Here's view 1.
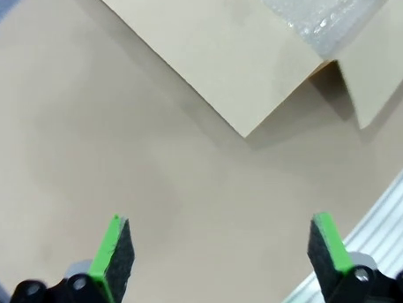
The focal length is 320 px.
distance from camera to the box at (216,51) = 35 centimetres.
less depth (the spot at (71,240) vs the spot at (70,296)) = The spot at (70,296).
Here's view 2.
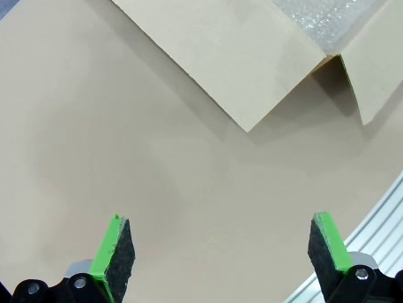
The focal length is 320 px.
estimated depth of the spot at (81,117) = 40 centimetres.
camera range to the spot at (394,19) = 32 centimetres.
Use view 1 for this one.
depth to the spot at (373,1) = 35 centimetres.
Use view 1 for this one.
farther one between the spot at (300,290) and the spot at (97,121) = The spot at (300,290).
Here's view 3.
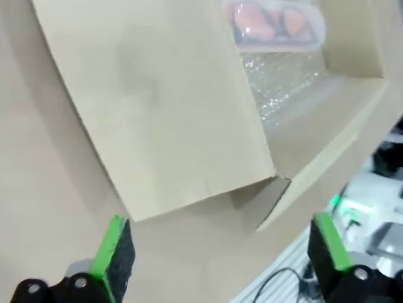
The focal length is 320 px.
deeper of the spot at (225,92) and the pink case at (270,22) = The pink case at (270,22).
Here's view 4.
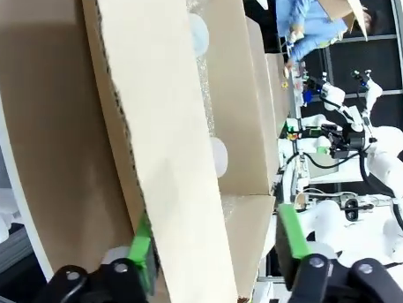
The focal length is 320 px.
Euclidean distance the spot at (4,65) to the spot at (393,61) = 530 centimetres.
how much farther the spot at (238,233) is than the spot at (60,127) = 20 centimetres.
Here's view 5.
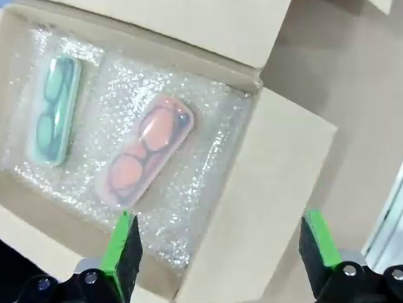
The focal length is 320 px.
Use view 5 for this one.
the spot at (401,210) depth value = 50 centimetres.
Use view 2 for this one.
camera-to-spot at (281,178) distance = 40 centimetres.
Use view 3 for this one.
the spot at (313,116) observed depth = 35 centimetres.
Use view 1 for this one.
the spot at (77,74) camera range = 41 centimetres.
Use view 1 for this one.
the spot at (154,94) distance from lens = 41 centimetres.
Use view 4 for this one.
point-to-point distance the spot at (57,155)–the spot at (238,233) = 29 centimetres.
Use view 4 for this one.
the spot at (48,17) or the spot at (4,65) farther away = The spot at (48,17).
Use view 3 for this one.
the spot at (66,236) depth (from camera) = 27 centimetres.
